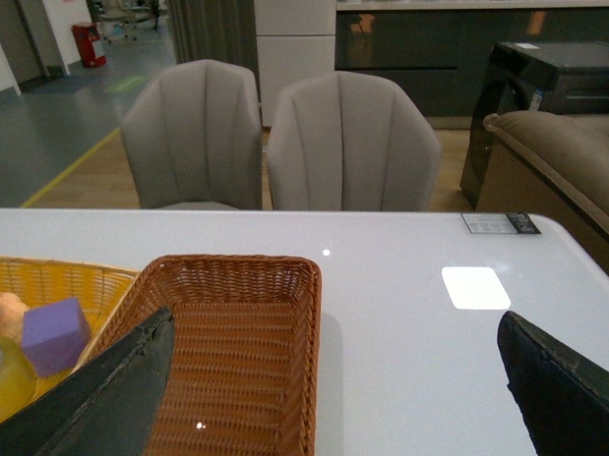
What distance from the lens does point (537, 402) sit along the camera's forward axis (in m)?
0.082

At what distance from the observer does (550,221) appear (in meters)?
0.801

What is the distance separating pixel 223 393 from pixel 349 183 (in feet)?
2.429

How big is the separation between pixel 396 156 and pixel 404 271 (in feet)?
1.572

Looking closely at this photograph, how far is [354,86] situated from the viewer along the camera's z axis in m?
1.010

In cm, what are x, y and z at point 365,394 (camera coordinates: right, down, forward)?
(7.0, 19.2, 44.6)

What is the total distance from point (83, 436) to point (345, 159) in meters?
1.018

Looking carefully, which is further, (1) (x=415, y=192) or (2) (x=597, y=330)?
(1) (x=415, y=192)

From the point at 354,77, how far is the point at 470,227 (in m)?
0.496

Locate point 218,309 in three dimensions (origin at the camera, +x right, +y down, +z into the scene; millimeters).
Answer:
(-117, 111, 535)

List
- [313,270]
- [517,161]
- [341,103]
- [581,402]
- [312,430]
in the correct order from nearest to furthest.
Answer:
[581,402] < [312,430] < [313,270] < [341,103] < [517,161]

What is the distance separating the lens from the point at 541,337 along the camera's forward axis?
0.280ft

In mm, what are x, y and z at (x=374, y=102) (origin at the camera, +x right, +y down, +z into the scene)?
(180, -324, 1016)

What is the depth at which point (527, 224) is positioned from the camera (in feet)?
2.569

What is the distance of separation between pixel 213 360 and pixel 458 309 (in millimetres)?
359

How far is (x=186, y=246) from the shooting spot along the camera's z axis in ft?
2.305

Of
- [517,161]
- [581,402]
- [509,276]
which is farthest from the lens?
[517,161]

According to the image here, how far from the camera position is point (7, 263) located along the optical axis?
0.538m

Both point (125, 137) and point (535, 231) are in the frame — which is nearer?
point (535, 231)

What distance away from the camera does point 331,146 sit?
1.032m

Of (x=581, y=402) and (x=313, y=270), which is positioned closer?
(x=581, y=402)

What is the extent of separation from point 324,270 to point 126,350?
0.562 m

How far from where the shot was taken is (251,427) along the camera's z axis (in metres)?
0.395
